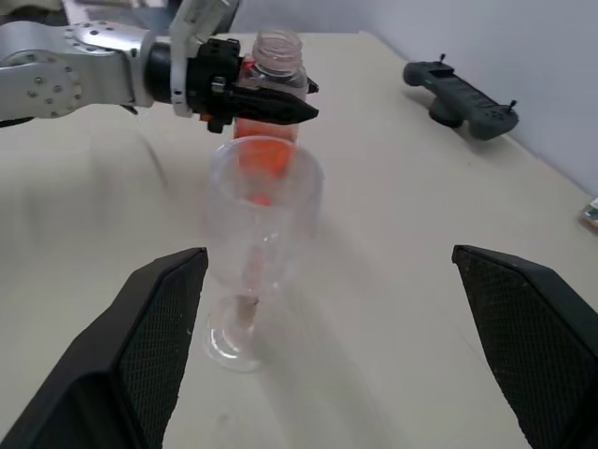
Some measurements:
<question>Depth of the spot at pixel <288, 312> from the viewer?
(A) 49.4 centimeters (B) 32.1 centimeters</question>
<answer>B</answer>
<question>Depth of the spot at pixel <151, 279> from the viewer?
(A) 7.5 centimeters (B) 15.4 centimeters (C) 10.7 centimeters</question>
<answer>A</answer>
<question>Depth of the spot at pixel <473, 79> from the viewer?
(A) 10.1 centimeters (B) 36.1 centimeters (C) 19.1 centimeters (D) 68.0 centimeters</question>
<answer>D</answer>
